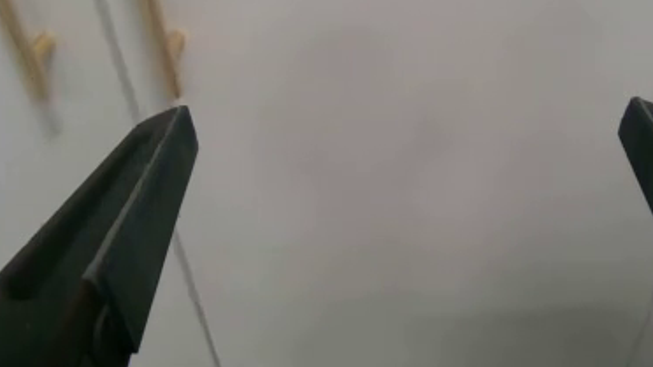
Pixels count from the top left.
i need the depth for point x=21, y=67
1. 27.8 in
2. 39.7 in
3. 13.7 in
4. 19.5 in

3.

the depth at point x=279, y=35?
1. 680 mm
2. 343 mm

2.

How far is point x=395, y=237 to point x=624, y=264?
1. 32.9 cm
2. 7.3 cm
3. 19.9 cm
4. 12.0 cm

3.

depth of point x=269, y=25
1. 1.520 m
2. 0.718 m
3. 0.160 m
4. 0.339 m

4.

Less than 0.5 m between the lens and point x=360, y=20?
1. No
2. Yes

2.

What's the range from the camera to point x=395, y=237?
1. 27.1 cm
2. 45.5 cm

2.

